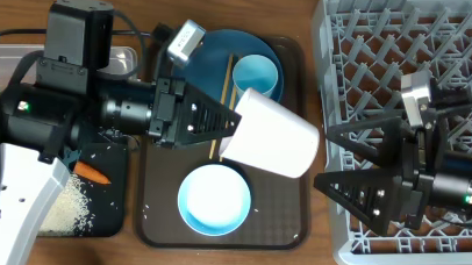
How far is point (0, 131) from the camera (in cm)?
44.8
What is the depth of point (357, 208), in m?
0.494
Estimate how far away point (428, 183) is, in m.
0.470
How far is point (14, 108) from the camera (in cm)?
45.7
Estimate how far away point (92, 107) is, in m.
0.486
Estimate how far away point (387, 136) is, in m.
0.570
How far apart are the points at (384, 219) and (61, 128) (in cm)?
29.7
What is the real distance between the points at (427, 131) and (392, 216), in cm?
11.2
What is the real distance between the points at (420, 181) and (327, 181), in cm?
8.1
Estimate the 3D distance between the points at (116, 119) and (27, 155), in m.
0.111
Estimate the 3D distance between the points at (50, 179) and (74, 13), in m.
0.150
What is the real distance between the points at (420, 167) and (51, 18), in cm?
35.6
